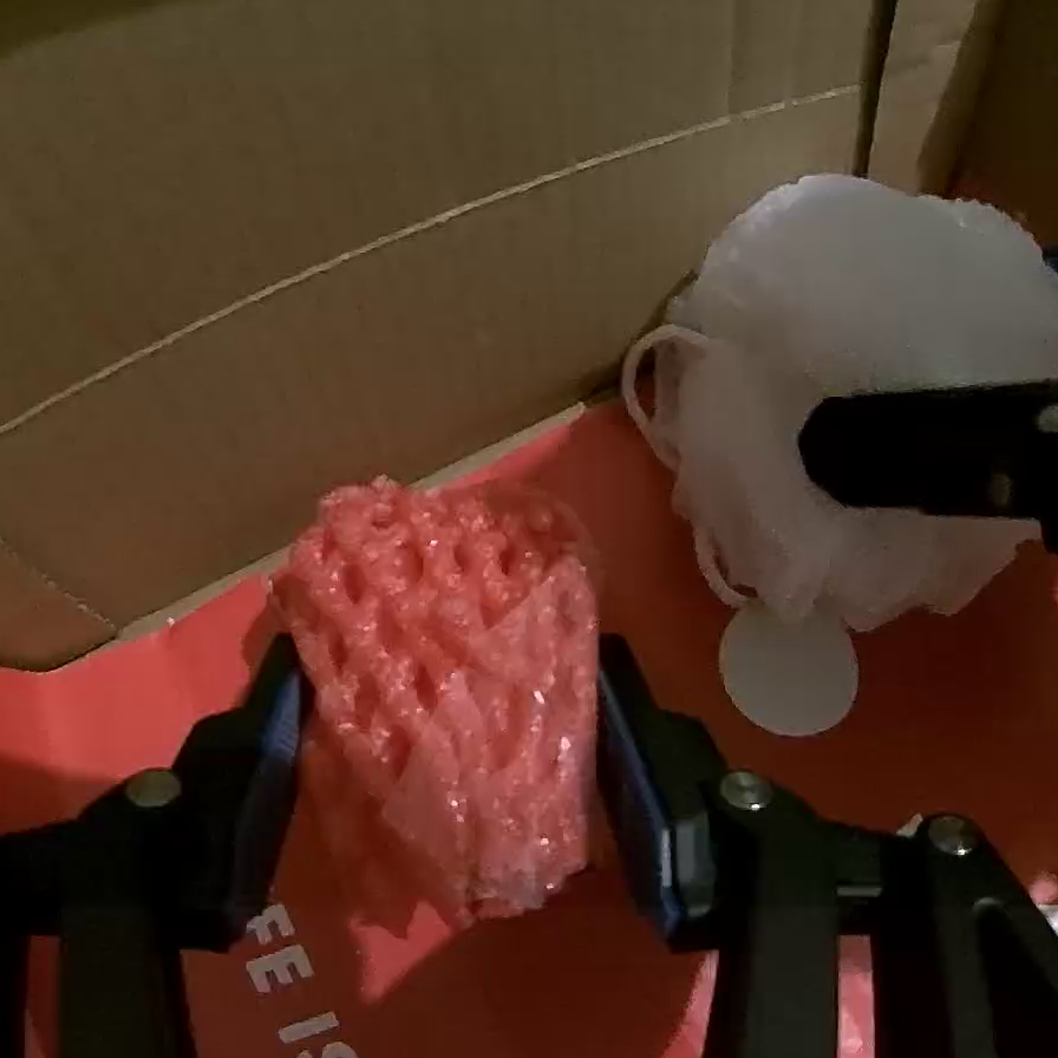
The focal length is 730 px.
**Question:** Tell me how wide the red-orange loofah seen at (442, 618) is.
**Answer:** 3.8 cm

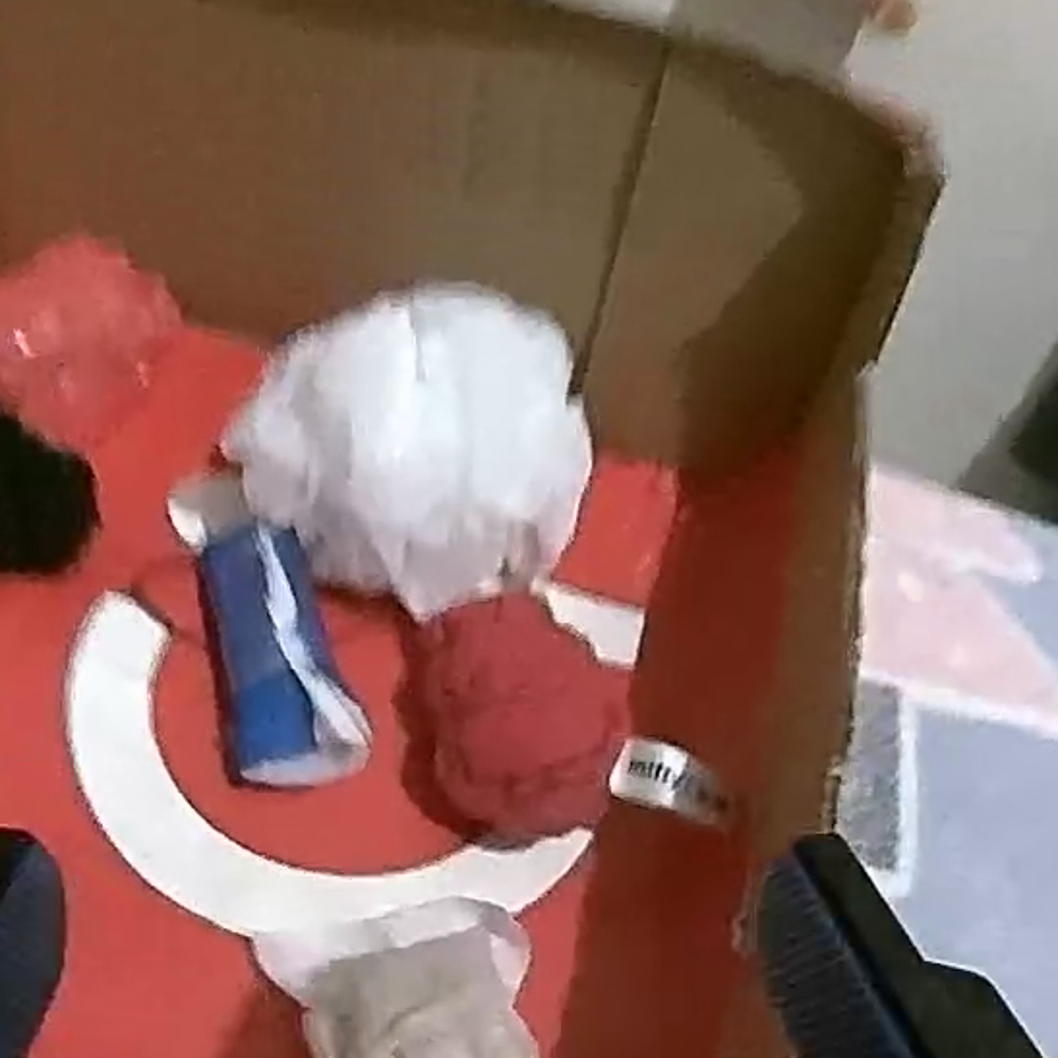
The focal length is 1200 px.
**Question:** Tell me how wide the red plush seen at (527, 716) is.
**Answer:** 4.6 cm

